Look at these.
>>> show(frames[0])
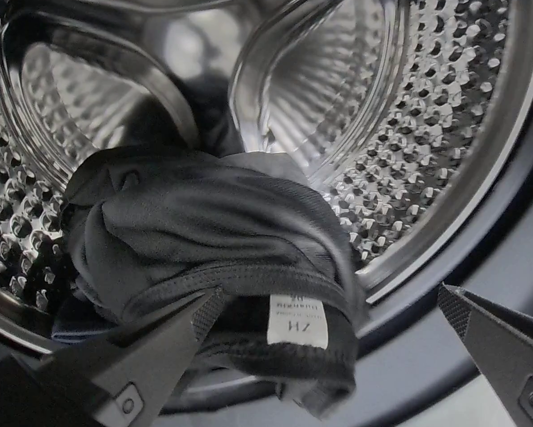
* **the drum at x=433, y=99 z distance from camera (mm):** 177
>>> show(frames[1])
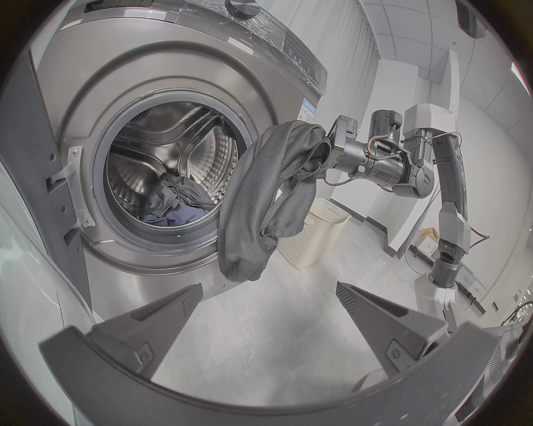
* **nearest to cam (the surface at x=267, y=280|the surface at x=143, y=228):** surface at x=143, y=228
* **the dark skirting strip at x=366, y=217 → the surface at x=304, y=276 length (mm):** 2198
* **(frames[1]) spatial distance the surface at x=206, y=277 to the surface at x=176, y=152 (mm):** 420
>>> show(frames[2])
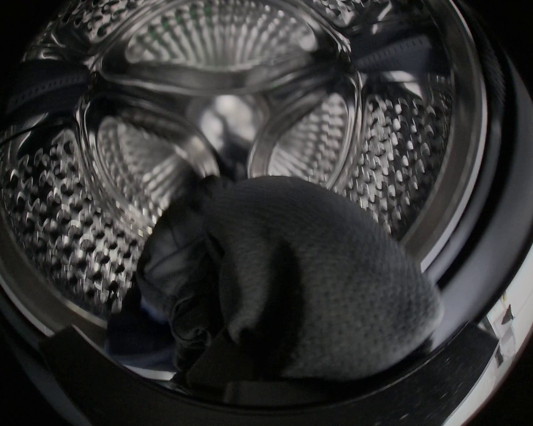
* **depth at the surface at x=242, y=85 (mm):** 143
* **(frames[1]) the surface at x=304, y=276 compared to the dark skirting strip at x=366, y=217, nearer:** surface at x=304, y=276
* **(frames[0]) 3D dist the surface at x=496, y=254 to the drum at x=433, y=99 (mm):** 174
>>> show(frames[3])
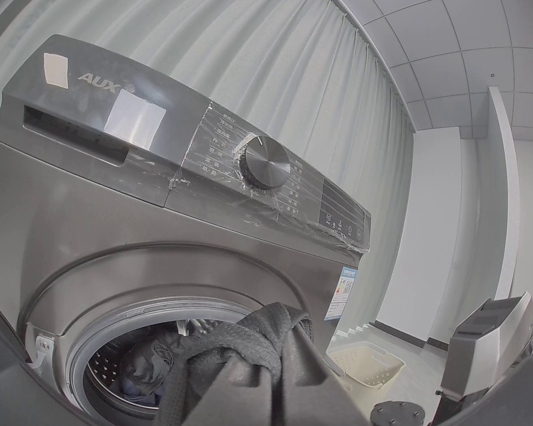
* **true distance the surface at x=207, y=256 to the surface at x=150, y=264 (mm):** 60
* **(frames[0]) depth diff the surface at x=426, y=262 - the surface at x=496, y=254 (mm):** 43
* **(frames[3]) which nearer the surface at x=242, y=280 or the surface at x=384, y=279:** surface at x=242, y=280
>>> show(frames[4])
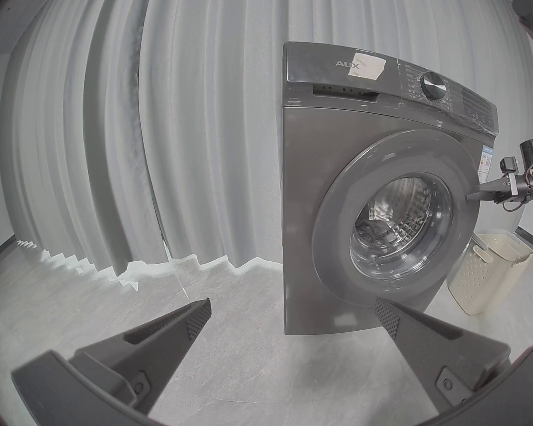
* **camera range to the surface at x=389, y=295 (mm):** 447
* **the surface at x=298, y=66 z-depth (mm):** 238
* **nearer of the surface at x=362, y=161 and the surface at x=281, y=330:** surface at x=362, y=161
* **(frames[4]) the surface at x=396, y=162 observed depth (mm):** 296
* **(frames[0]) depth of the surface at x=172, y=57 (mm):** 187
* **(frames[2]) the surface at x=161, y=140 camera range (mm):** 163
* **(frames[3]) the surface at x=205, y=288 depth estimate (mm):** 197
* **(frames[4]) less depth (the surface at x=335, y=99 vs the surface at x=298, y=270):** surface at x=335, y=99
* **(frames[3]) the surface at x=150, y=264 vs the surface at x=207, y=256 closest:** surface at x=150, y=264
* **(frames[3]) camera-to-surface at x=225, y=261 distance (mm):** 205
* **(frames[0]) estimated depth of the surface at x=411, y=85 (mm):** 204
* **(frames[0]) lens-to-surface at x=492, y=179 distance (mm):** 90
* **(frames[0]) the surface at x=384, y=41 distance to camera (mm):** 212
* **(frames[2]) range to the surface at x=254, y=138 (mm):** 182
